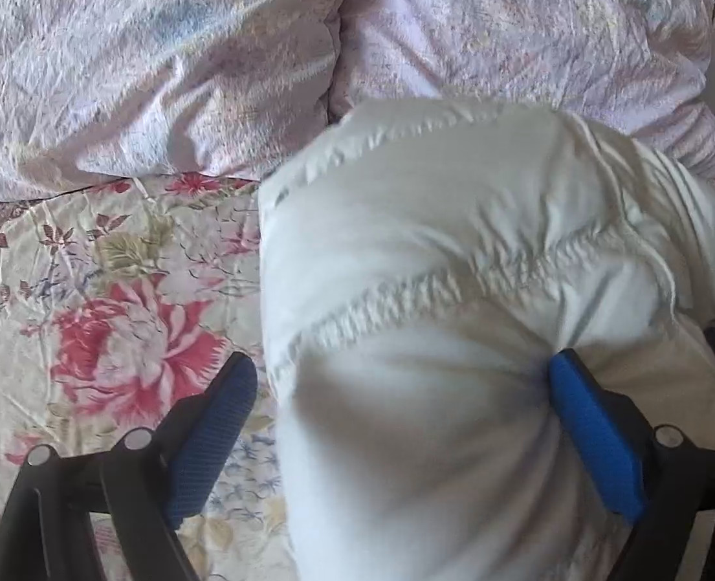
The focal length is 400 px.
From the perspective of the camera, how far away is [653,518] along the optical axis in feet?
0.151

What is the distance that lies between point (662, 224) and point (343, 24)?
0.333 meters

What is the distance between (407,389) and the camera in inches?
3.92

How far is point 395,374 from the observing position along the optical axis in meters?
0.102

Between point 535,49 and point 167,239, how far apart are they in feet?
1.204

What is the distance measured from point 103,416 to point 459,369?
0.667 feet

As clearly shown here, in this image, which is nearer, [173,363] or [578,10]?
[173,363]

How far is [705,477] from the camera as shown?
49mm

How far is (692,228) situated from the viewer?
14.3cm

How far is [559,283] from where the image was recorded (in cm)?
11.6

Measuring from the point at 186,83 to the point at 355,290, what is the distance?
273 mm

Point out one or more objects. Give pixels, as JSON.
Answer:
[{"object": "floral bedspread", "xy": [50, 308]}]

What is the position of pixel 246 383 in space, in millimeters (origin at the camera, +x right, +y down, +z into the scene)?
(-33, 28, 113)

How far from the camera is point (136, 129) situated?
0.955 feet

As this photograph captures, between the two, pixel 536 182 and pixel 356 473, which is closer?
pixel 356 473

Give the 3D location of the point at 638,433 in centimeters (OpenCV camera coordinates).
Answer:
(6.0, 3.4, 6.7)

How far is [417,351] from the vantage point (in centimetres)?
10.4

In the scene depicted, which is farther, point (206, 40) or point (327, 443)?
point (206, 40)
